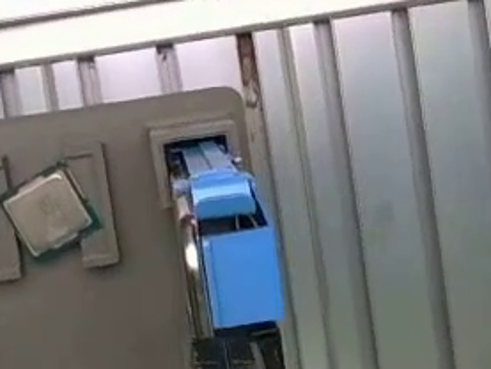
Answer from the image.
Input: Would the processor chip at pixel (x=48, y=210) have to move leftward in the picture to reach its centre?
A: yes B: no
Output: B
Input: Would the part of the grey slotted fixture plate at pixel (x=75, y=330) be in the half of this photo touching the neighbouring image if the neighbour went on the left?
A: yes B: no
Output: A
